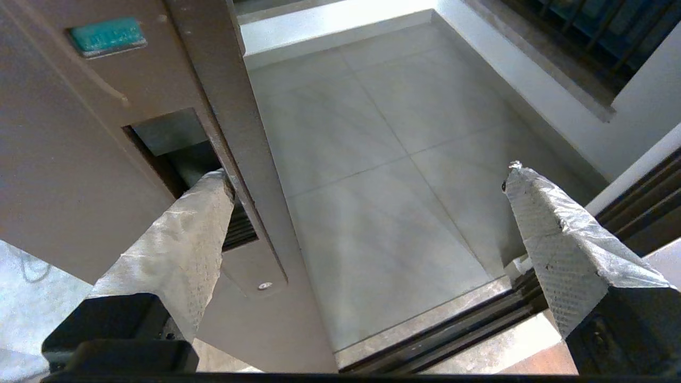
Which of the two, the surface at (423, 218) or the floor track seen at (479, 324), is further from the camera?
the surface at (423, 218)
Compute the depth of the surface at (437, 259) in camera coordinates.
~1.30 m
the depth at the surface at (476, 102)?
~1.68 m
What's the camera-distance offset of the surface at (598, 47) beyond the surface at (440, 323)?
~0.20 m
What depth would a depth sensor at the camera report for the surface at (358, 266)?
~1.29 m
What depth does the camera see the surface at (588, 163) at?
~1.43 m
